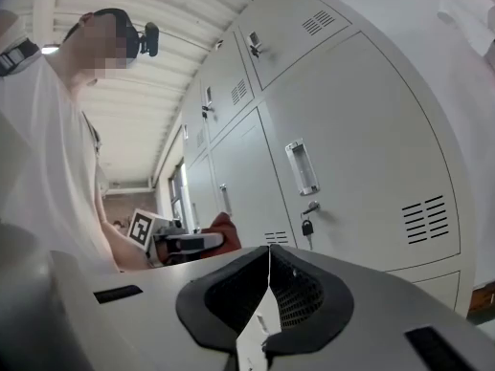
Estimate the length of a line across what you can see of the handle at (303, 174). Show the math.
True span ≈ 10.8 cm
Edges: (293, 142), (310, 194)
Span in the image = √((310 - 293)² + (194 - 142)²) = 55 px
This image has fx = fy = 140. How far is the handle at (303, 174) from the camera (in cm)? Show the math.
Distance from the camera = focal length · true span / span in the image = 140 · 10.8 / 55 = 27.5 cm
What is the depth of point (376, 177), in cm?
18.9
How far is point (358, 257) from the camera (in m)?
0.201
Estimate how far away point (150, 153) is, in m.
2.634
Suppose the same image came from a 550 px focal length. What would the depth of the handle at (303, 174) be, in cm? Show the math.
Distance from the camera = focal length · true span / span in the image = 550 · 10.8 / 55 = 108.0 cm
